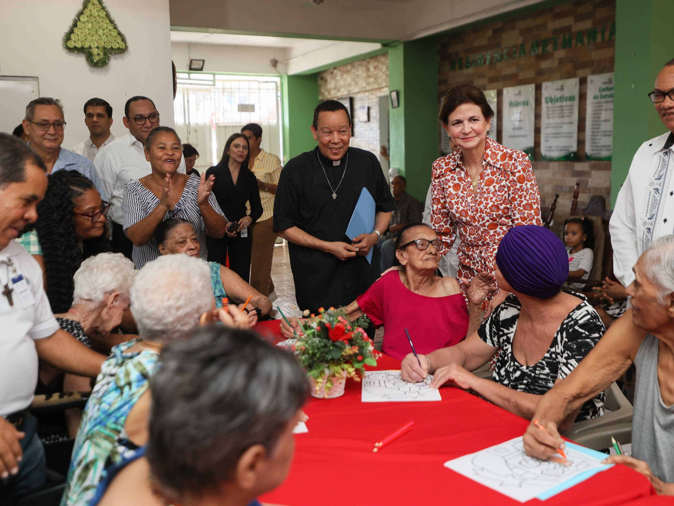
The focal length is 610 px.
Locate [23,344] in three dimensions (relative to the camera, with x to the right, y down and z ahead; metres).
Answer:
(-0.96, 0.28, 1.88)

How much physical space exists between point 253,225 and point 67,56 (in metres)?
2.41

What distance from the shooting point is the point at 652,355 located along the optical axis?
1837mm

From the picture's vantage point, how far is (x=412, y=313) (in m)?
2.88

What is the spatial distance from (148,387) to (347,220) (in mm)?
2325

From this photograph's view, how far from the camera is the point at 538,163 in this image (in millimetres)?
8002

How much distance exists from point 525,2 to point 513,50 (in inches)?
45.3

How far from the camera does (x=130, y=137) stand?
448 cm

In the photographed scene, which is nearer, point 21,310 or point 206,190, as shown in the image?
point 21,310

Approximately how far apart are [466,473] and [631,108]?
5.36m

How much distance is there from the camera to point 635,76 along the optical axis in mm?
5799

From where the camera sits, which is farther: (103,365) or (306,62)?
(306,62)

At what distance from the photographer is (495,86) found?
28.0 feet

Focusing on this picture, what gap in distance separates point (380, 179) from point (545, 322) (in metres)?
1.78

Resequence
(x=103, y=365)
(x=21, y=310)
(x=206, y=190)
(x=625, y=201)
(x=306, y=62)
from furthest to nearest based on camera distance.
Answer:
(x=306, y=62), (x=206, y=190), (x=625, y=201), (x=21, y=310), (x=103, y=365)

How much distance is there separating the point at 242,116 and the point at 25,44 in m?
7.99

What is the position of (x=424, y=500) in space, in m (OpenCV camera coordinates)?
(0.20, 0.58, 1.44)

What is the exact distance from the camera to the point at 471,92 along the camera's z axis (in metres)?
3.02

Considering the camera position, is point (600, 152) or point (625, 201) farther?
point (600, 152)

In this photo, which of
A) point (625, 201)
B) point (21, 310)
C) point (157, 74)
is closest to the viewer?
point (21, 310)

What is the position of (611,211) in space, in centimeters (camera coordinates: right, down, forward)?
(290, -43, 648)

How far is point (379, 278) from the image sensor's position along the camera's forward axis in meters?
3.07

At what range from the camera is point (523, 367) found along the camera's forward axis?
2.19 m
